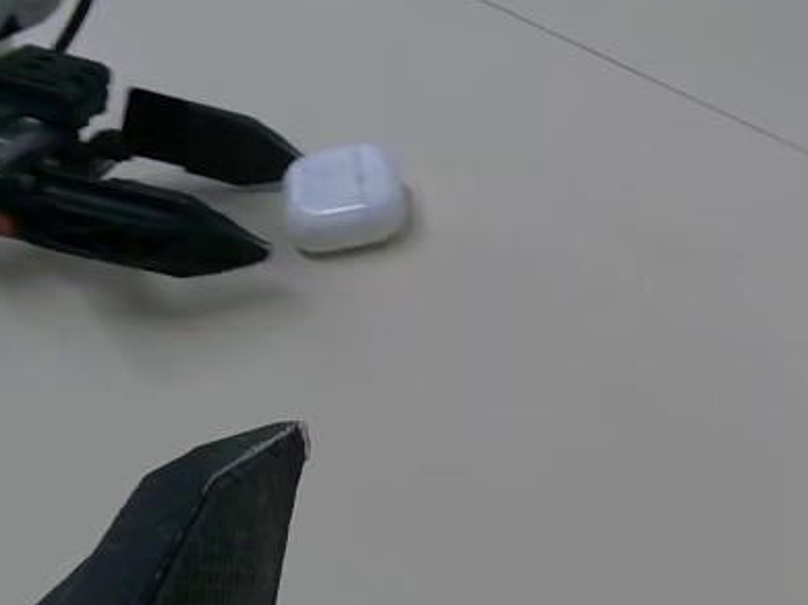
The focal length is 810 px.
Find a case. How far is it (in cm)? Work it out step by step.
Location: (344, 199)
Opposite edges: (285, 213), (402, 184)
Size in pixels = √((402 − 285)² + (213 − 184)²) = 121 px
Physical size ≈ 4.1 cm
Distance = focal length × physical size / size in pixels = 810 × 4.1 / 121 = 27.4 cm
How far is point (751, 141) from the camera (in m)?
0.316
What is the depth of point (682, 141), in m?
0.320
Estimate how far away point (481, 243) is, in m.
0.280
